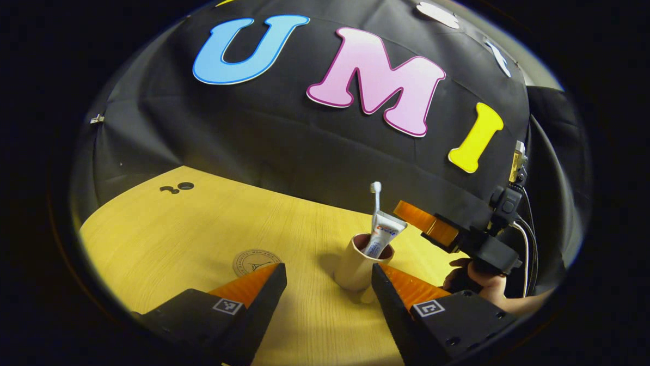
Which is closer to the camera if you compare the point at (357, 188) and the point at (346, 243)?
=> the point at (346, 243)
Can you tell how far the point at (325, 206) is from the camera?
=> 0.580 m
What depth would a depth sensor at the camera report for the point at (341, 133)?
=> 0.464 m
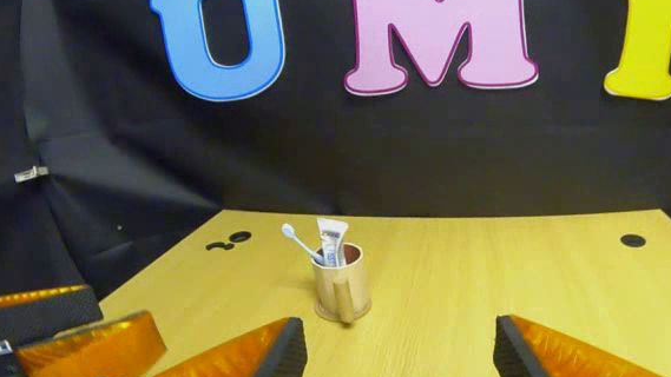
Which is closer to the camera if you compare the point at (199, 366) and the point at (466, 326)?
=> the point at (199, 366)
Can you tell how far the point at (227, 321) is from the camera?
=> 0.572 m
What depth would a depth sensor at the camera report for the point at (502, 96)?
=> 0.608 m
